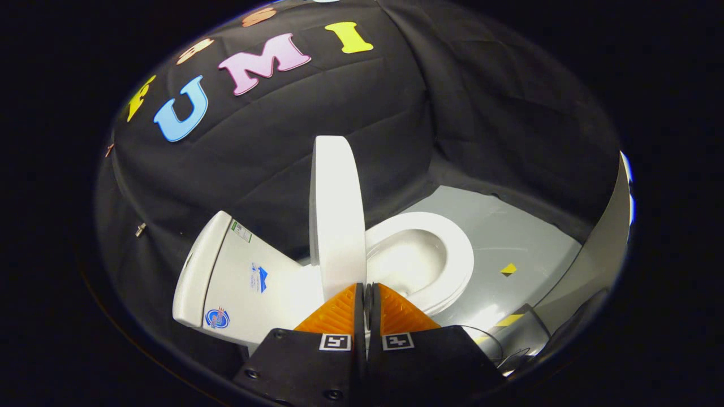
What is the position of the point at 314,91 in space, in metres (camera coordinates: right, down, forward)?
(-0.210, -0.546, 0.566)

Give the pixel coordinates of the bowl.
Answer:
[407, 257]

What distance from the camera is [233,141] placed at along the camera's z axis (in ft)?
1.779

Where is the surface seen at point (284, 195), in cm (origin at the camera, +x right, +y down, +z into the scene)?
(-37.1, -8.1, 77.1)

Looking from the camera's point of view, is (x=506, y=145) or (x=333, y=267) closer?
(x=333, y=267)

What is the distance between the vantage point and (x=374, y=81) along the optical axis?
0.623 meters

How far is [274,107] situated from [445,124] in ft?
2.742

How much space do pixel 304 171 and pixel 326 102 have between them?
0.352m

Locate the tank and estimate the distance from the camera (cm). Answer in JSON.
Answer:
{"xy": [227, 271], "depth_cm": 26.5}

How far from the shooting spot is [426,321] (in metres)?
0.084

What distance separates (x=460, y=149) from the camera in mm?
891

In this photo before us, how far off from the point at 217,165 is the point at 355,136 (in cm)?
62.1

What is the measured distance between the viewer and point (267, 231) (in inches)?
32.62

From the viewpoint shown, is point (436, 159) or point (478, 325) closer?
point (478, 325)

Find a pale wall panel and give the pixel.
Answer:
(605, 243)

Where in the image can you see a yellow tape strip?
(509,320)

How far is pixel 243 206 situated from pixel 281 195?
0.194m

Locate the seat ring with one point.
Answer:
(455, 254)

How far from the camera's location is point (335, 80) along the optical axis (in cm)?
56.7

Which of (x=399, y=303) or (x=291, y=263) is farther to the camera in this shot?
(x=291, y=263)

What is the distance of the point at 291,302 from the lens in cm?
35.6

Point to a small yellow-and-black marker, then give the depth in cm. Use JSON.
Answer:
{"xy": [508, 270], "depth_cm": 56.0}

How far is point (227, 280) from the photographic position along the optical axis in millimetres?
248
